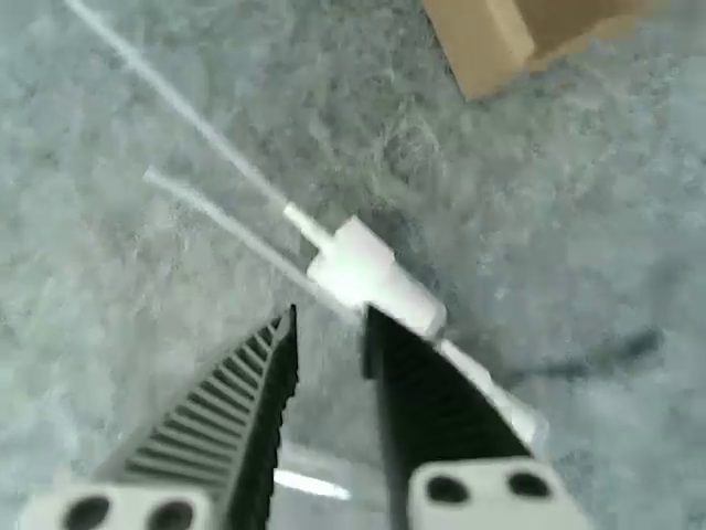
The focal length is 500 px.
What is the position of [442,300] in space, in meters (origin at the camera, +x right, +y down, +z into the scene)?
(0.029, 0.010, 0.161)

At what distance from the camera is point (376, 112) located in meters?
0.151

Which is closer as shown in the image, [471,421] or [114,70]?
[471,421]

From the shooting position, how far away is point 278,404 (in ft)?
0.358

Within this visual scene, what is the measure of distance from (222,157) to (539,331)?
0.378 feet

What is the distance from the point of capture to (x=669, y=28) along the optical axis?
144mm

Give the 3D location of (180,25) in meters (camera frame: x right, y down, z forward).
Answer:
(-0.051, -0.073, 0.149)

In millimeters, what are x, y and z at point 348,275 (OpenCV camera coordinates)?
(-1, 1, 145)

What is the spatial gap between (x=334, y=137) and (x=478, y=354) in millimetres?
84

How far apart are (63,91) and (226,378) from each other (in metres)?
0.111

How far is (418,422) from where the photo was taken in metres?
0.092

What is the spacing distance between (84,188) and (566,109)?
150mm

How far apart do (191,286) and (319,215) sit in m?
0.048

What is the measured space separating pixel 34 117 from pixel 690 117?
0.199 metres

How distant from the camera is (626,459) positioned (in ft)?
0.555

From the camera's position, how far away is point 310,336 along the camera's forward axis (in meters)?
0.163

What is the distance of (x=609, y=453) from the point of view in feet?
0.554

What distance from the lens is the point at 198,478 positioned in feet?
0.257

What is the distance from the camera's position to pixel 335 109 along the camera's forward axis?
0.496 feet

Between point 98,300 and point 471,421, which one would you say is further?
point 98,300

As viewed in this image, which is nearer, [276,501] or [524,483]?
[524,483]
